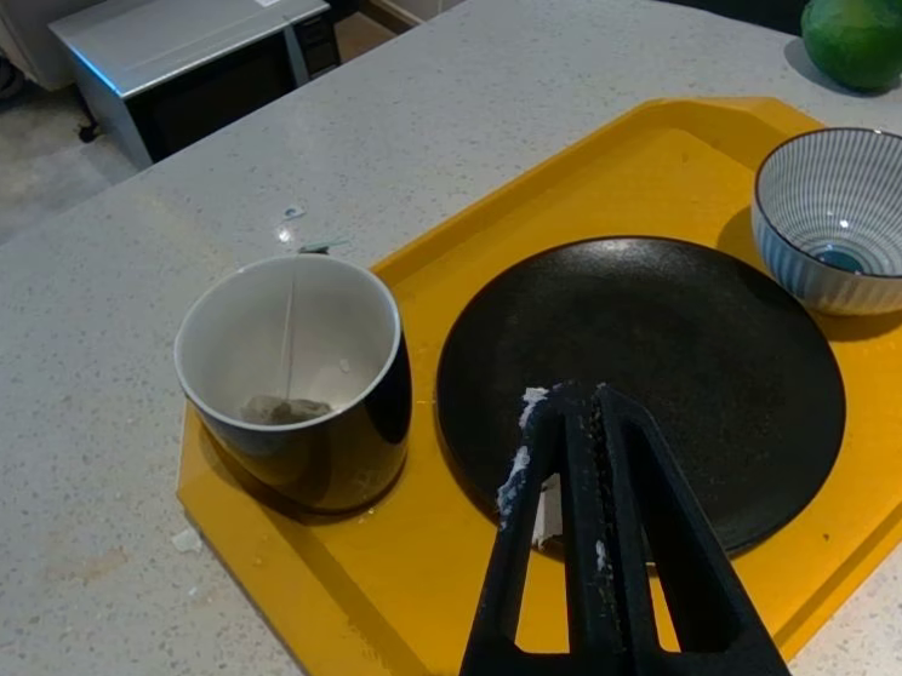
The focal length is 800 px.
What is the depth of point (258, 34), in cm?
162.0
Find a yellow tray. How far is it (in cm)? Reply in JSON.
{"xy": [360, 583], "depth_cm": 36.2}
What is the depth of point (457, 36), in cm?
61.2
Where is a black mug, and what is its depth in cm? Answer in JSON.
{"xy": [290, 341], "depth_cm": 36.0}
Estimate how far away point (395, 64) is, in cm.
59.2
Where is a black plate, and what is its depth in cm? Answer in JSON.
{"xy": [640, 313], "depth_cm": 44.1}
